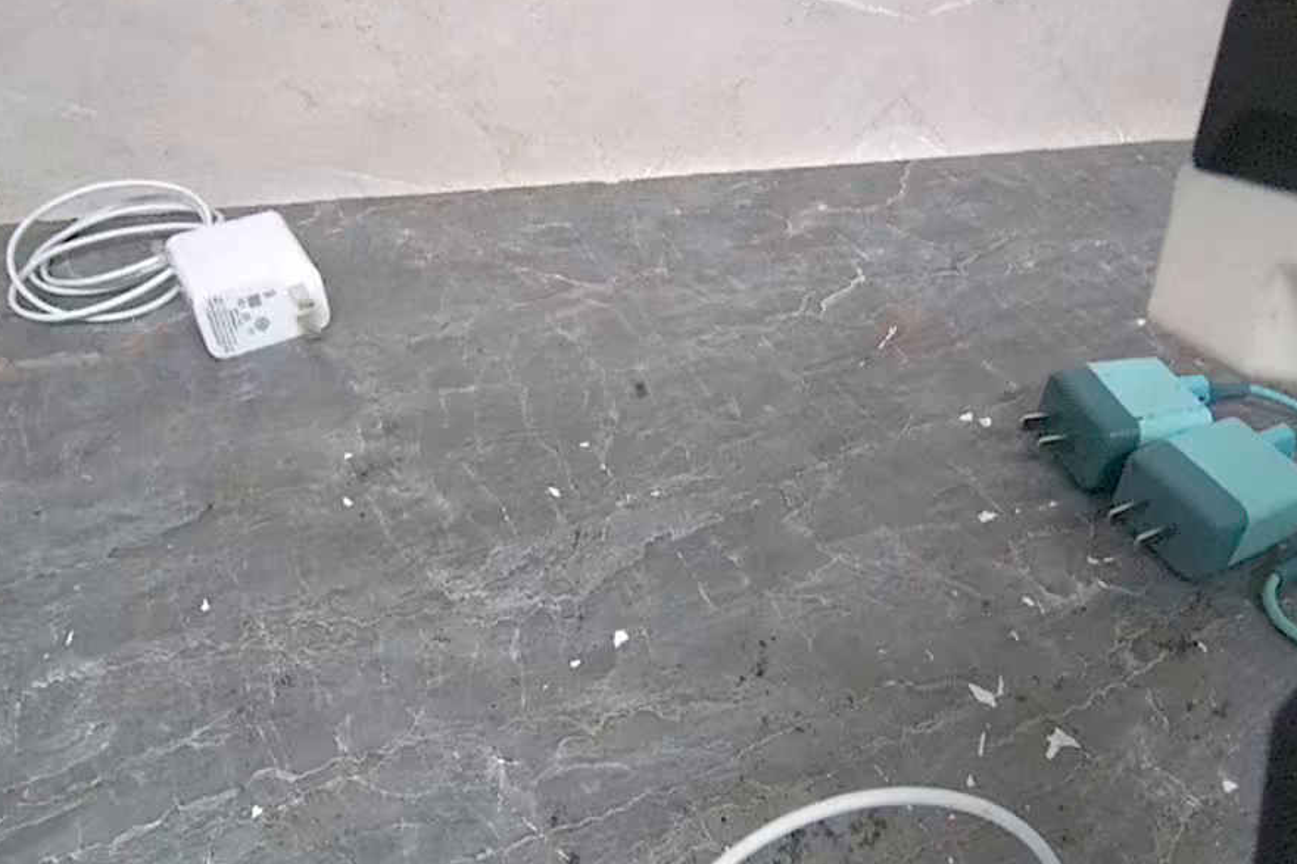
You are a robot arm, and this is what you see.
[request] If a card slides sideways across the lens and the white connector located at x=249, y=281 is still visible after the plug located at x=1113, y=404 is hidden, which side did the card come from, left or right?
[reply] Right.
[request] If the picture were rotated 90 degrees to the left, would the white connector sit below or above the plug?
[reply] Below.
